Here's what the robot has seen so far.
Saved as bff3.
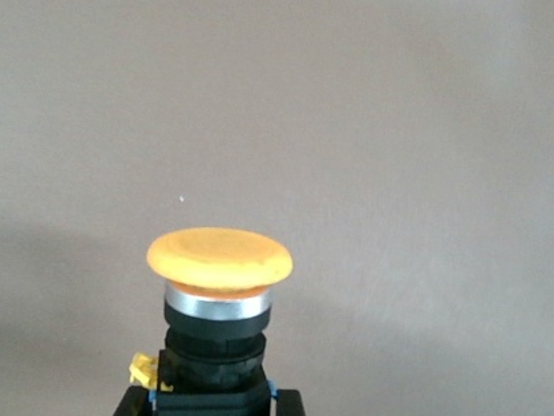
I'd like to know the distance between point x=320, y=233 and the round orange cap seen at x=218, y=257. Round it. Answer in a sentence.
The Euclidean distance from point x=320, y=233 to the round orange cap seen at x=218, y=257 measures 21cm.
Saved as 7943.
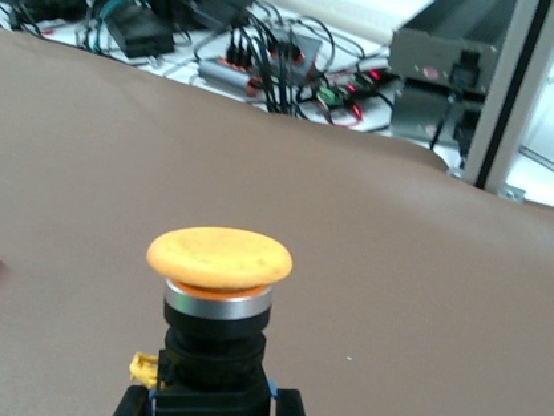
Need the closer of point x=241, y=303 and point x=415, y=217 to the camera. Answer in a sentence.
Of point x=241, y=303 and point x=415, y=217, the lower depth value goes to point x=241, y=303.
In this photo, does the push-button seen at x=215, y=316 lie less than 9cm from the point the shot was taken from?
No.
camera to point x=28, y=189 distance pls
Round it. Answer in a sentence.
The depth of point x=28, y=189 is 52cm.
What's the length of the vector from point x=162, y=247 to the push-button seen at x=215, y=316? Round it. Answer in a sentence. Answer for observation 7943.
From point x=162, y=247 to the push-button seen at x=215, y=316 it is 2cm.
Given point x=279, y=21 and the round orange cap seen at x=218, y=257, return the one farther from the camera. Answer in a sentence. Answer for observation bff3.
Seen from the camera, of point x=279, y=21 and the round orange cap seen at x=218, y=257 the further one is point x=279, y=21.
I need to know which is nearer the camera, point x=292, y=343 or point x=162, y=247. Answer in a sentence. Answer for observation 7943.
Checking point x=292, y=343 against point x=162, y=247, the one with less depth is point x=162, y=247.
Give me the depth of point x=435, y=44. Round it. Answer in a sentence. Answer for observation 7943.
Looking through the camera, point x=435, y=44 is about 61cm away.
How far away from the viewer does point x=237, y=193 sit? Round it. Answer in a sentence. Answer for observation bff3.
The estimated depth of point x=237, y=193 from the camera is 32cm.
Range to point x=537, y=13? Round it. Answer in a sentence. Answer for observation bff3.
Measured from the camera, point x=537, y=13 is 39cm away.
